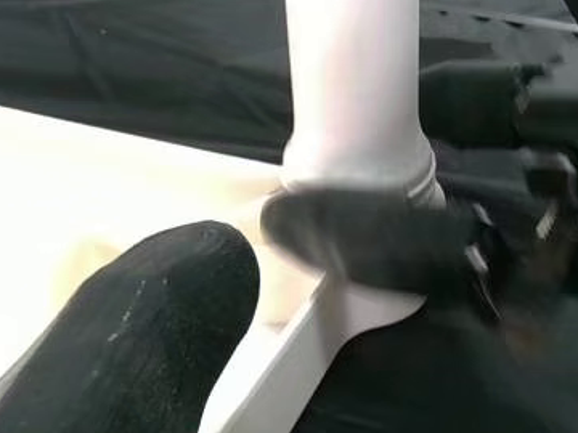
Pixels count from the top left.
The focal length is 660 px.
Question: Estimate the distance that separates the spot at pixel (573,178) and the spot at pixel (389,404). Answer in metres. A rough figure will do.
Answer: 0.10 m

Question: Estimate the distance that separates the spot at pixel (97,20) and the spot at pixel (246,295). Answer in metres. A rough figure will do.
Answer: 0.40 m

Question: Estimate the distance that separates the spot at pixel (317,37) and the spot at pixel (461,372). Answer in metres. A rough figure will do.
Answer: 0.12 m

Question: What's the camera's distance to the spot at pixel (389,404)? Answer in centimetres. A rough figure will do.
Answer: 20 cm

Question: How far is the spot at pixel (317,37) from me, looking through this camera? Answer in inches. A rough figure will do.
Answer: 6 in

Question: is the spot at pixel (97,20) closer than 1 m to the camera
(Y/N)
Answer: Y

